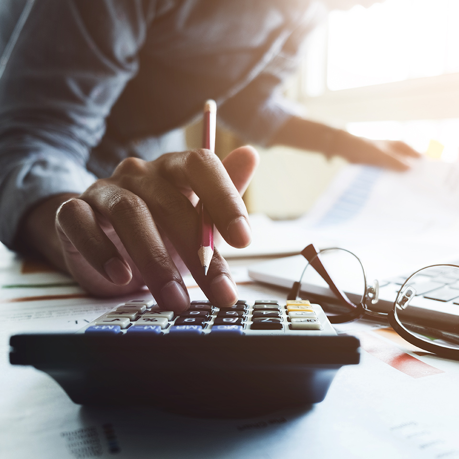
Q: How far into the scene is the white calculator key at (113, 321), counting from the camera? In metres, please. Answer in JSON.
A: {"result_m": 0.281}
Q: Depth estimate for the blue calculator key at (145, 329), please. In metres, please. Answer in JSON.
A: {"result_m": 0.266}
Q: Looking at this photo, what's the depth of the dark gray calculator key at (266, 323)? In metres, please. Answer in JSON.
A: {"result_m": 0.283}
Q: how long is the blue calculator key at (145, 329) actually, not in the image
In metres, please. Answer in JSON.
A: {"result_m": 0.016}
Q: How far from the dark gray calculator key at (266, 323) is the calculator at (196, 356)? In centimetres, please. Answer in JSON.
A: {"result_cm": 5.7}
